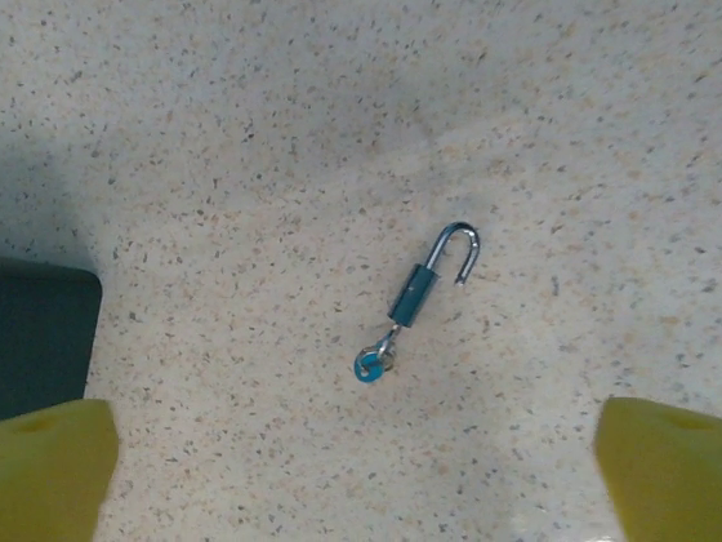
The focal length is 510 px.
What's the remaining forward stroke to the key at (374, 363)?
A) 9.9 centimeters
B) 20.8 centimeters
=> A
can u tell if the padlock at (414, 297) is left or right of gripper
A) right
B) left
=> A
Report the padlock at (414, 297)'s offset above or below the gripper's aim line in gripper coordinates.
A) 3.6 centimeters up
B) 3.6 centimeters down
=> B
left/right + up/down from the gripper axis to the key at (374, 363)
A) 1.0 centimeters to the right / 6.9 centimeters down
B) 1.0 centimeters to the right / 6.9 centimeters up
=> A
